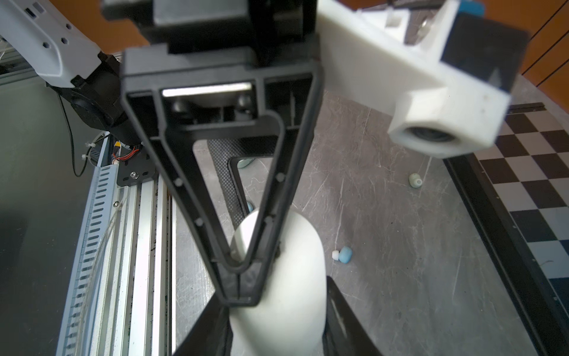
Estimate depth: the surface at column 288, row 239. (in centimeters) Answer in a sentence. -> The estimated depth of the surface at column 288, row 239 from the camera is 7.9 cm.
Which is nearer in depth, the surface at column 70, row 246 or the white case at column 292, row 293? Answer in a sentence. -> Between the surface at column 70, row 246 and the white case at column 292, row 293, the one closer to the camera is the white case at column 292, row 293.
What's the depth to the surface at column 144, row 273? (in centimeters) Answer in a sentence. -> Looking through the camera, the surface at column 144, row 273 is about 29.0 cm away.
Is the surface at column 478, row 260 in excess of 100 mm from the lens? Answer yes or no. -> Yes.
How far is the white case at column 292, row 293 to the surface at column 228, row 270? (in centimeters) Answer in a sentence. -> Measured in 3D, the distance from the white case at column 292, row 293 to the surface at column 228, row 270 is 2.6 cm.
